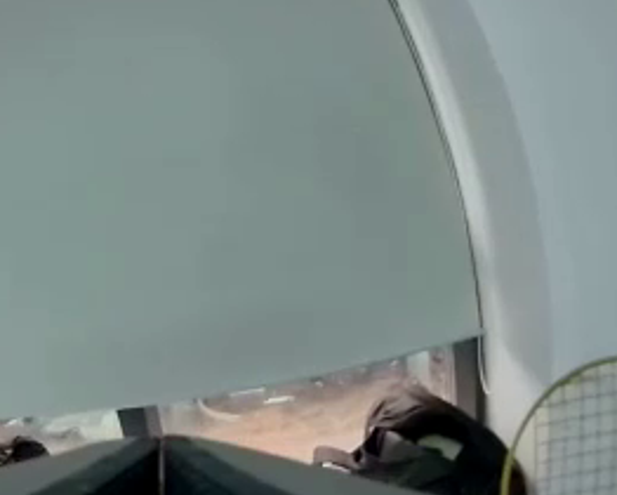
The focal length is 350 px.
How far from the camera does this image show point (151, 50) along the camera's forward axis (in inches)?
29.03

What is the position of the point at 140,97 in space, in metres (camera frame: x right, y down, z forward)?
(-0.368, -0.360, 0.730)

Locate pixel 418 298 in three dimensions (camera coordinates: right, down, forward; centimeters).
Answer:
(25.5, 11.4, 86.5)

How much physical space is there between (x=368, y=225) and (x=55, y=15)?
0.958m

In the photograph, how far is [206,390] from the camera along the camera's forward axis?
754mm

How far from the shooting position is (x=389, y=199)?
855 millimetres

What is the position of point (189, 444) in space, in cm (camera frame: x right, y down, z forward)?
(-3.1, 5.7, 9.1)

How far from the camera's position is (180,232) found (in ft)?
2.450

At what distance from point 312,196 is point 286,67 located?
312 millimetres

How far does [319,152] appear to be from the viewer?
0.821 meters

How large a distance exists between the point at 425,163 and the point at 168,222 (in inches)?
24.12

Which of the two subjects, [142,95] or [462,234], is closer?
[142,95]

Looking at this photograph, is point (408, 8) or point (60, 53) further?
point (408, 8)

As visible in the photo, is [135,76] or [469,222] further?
[469,222]

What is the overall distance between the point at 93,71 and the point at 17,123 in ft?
0.785

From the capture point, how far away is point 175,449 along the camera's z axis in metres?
0.088

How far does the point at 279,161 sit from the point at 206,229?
0.223 m

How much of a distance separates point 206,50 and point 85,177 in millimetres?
421

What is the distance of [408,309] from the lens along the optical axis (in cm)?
86.0

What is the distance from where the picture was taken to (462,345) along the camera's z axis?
0.996 meters

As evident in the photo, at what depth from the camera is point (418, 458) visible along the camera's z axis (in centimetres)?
65.4
